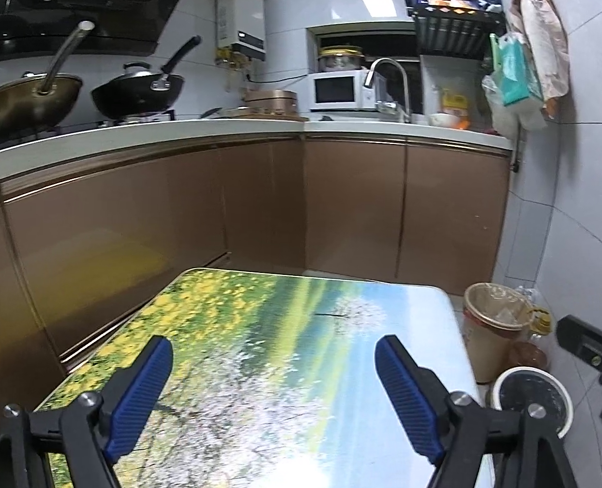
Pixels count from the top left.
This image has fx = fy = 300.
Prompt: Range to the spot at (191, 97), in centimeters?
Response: approximately 131.6 centimeters

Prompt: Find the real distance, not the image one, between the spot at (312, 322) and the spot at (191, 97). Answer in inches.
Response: approximately 52.9 inches

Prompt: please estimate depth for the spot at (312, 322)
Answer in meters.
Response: approximately 0.485 meters

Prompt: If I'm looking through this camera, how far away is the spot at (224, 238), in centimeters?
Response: approximately 84.2 centimeters

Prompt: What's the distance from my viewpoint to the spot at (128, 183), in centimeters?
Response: approximately 50.9 centimeters

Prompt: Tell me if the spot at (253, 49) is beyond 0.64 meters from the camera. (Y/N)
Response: Y

